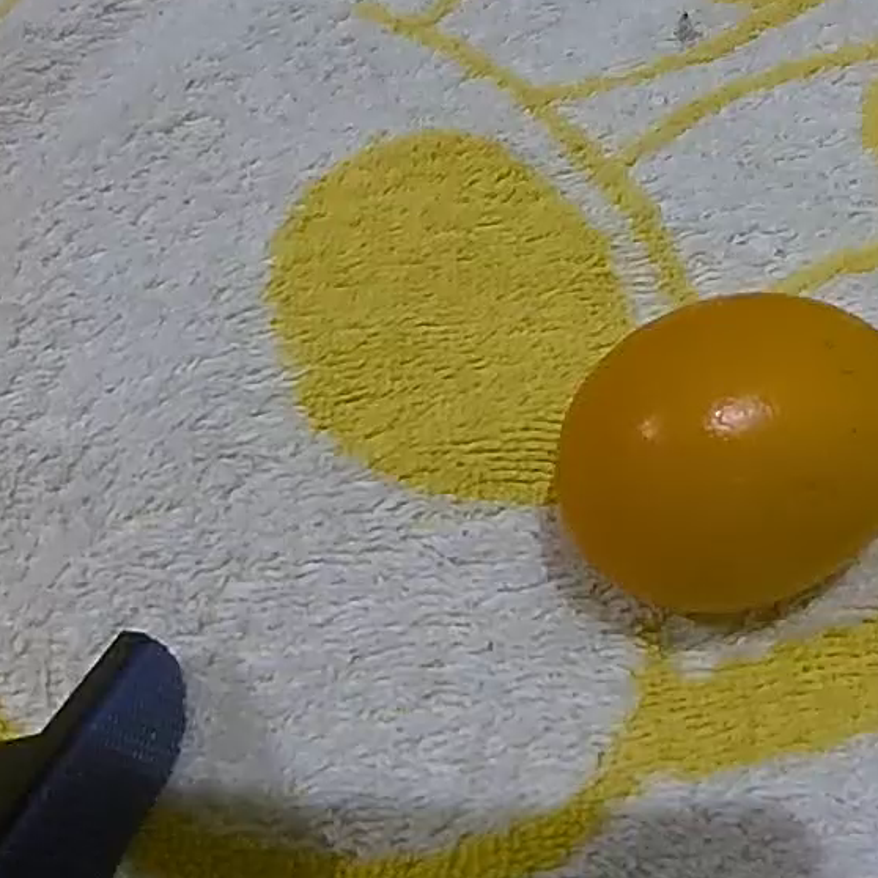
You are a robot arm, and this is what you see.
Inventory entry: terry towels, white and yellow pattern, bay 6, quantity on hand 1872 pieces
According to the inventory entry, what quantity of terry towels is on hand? 1872 pieces
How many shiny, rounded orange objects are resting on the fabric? Just one
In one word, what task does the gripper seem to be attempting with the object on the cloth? Grasping
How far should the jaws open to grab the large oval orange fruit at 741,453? 4cm
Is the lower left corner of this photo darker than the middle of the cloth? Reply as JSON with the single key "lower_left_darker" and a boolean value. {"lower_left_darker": true}
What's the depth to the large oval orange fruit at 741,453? 10cm
